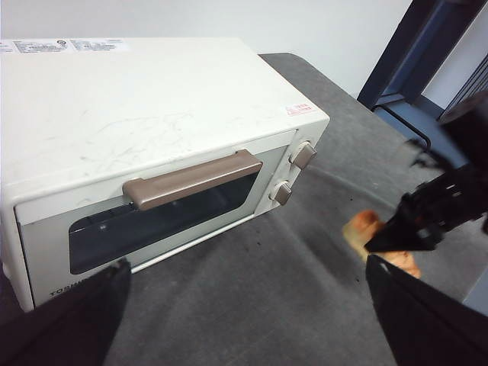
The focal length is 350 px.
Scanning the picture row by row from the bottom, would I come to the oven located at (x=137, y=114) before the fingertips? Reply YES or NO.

NO

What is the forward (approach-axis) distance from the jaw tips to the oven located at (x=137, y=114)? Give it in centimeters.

21.8 cm

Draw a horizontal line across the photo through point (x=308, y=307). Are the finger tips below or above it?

Above

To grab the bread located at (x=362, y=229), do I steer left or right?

Right

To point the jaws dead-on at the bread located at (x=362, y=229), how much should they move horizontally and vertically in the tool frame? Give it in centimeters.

Right: 14.5 cm; down: 14.3 cm

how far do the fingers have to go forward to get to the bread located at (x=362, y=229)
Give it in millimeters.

296 mm

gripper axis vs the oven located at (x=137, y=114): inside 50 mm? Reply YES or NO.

NO

